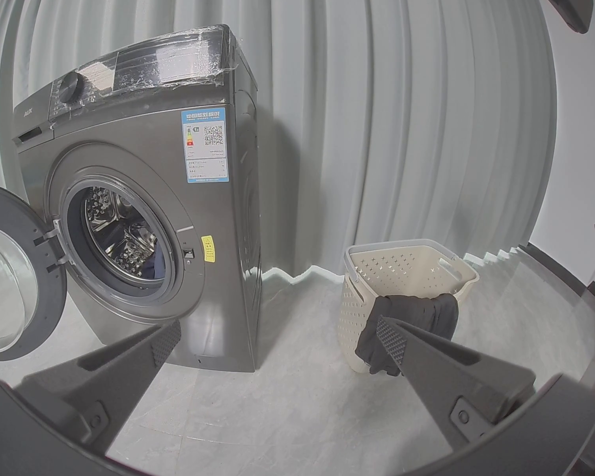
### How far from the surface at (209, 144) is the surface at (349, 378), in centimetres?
Roughly 75 cm in a straight line.

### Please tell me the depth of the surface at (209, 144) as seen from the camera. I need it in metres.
The surface at (209, 144) sits about 0.26 m away.

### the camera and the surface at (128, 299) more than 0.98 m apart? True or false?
False.

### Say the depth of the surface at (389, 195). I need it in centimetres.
Roughly 88 cm.

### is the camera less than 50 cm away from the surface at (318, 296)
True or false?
False.

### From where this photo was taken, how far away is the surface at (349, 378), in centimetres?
The surface at (349, 378) sits about 60 cm away.

